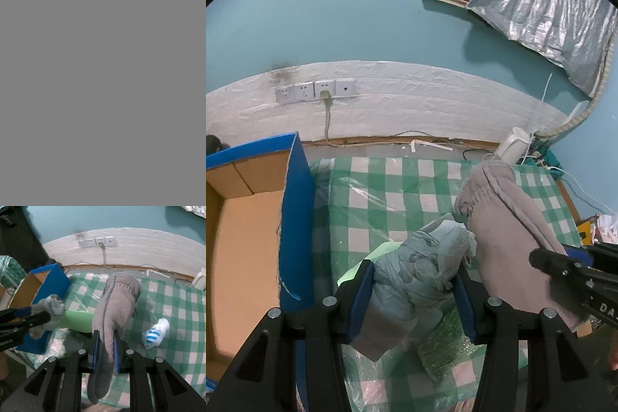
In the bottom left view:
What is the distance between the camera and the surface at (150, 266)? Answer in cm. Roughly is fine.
About 76 centimetres
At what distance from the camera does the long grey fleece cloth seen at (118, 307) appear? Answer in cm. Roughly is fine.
About 13 centimetres
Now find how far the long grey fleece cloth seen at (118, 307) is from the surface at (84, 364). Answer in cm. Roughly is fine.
About 9 centimetres
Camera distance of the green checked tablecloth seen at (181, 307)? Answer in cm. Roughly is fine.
About 25 centimetres
